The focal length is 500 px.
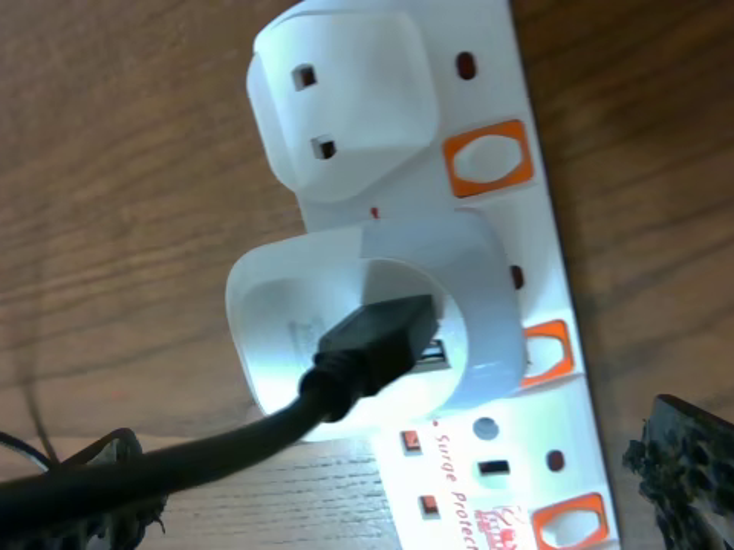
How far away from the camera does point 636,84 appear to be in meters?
0.13

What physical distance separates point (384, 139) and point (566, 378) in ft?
0.27

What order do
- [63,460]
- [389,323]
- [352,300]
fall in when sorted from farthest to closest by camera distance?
[63,460], [352,300], [389,323]

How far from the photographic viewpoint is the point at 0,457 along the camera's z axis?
0.24 m

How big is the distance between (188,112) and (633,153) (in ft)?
0.47

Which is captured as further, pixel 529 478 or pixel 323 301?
pixel 529 478

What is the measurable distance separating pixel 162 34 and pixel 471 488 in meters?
0.18

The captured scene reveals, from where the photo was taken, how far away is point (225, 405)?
19.8cm

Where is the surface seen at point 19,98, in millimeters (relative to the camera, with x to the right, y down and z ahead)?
(-131, -67, 187)

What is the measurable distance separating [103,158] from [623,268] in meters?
0.18

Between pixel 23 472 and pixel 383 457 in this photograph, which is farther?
pixel 23 472

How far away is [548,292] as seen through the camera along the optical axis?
0.434 feet

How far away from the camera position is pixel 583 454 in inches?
5.61

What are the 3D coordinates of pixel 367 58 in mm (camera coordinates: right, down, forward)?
(0, -54, 123)

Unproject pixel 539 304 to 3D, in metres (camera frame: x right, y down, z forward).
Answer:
(0.047, 0.008, 0.133)

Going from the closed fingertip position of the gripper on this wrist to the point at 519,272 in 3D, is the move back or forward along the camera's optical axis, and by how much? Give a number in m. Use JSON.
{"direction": "forward", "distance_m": 0.036}

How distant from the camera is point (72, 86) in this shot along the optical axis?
180mm

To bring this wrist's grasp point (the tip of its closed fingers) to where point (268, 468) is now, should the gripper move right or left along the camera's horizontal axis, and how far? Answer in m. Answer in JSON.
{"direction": "left", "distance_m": 0.041}

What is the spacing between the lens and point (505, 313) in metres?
0.10

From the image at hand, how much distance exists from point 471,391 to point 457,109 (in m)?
0.07

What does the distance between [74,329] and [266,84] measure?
144 millimetres

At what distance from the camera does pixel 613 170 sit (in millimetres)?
140

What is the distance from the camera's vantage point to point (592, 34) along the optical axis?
0.439 ft

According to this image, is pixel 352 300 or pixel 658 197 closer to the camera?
pixel 352 300

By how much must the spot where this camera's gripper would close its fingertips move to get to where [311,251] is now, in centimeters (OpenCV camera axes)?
(-1.4, -4.0, 1.6)

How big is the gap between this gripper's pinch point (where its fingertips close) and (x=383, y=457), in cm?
6.5

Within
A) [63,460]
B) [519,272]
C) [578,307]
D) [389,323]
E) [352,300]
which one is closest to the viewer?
[389,323]
